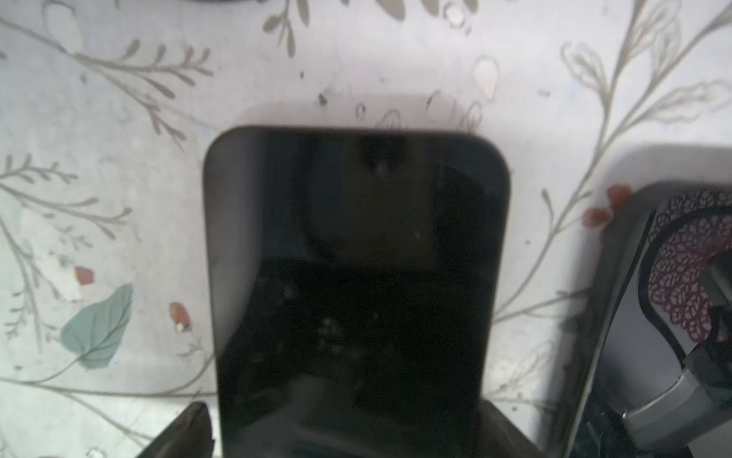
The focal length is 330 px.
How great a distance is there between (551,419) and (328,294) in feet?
0.246

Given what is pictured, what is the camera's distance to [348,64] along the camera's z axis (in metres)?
0.078

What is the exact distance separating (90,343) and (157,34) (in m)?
0.087

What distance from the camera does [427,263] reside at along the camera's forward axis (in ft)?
0.260

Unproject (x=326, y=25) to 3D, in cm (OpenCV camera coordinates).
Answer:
(-1.0, -4.4, 7.6)

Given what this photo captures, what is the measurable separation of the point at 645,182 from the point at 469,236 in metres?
0.045

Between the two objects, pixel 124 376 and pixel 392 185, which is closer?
pixel 392 185

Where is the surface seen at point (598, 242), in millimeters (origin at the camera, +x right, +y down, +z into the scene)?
(58, 3, 87)

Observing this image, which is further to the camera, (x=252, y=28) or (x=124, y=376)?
(x=124, y=376)

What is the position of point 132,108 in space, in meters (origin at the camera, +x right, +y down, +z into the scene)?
(-0.060, -0.029, 0.080)

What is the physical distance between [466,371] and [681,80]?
7.9 centimetres

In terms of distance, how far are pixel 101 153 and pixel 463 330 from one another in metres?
0.103

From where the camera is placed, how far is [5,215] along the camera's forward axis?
0.086m

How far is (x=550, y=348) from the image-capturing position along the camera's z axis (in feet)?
0.306

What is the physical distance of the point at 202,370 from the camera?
0.096m

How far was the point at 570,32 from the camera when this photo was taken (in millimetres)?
77

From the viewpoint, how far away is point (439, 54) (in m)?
0.077

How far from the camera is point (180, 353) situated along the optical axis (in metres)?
0.095

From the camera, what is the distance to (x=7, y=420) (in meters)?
0.101

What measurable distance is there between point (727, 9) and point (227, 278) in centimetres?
12.5
